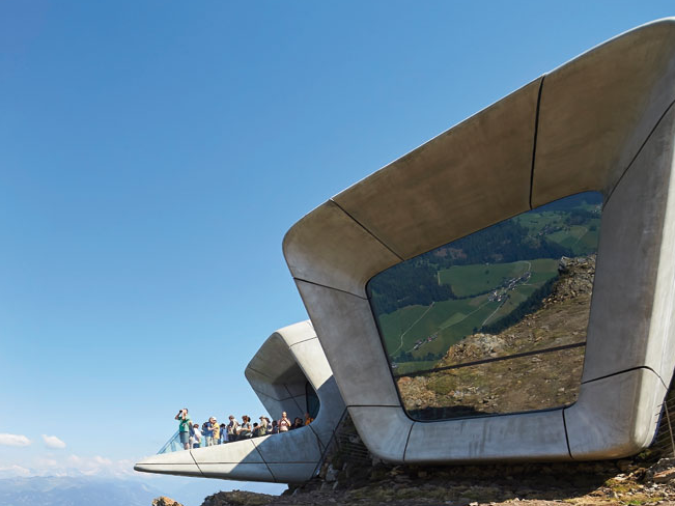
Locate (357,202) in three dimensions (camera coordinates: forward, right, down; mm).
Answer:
(11782, 465, -1168)

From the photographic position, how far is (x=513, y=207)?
11.3 meters

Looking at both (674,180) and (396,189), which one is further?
(396,189)

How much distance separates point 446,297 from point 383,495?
4791mm

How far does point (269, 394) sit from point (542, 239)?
732 inches

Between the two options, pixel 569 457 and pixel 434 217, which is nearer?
pixel 569 457

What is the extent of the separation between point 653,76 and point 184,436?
16.4 m

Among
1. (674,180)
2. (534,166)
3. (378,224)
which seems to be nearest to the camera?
(674,180)

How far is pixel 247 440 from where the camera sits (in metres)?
17.8

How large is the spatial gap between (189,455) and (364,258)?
9.54 m

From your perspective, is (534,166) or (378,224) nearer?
(534,166)

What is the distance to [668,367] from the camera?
9.22 metres

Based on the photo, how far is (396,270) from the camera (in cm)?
1316

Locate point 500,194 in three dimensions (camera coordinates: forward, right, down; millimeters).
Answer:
(11032, 3570, -1275)

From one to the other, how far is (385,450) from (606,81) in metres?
9.25

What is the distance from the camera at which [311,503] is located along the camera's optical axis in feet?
36.5

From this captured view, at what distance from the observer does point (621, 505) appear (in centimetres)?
737

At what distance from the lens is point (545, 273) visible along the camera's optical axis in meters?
10.8

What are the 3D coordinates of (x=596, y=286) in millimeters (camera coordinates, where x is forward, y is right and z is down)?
(9514, 4938, 648)

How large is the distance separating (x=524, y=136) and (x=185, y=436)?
1427cm

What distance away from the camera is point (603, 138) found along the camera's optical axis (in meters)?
9.42

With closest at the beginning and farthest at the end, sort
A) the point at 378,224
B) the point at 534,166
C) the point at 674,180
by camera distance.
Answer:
the point at 674,180 < the point at 534,166 < the point at 378,224

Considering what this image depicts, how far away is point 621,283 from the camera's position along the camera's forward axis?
8.71 m
